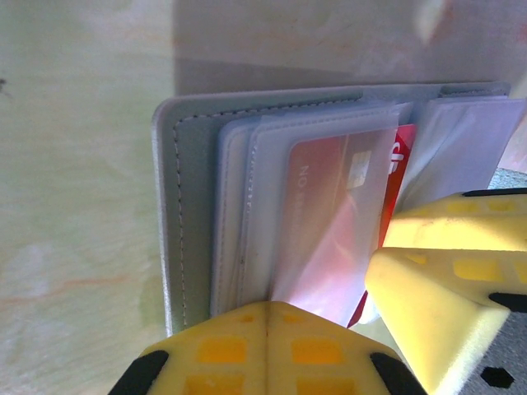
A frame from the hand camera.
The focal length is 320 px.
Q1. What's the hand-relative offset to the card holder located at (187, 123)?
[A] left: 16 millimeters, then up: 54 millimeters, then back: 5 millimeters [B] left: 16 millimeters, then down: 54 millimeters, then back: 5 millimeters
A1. A

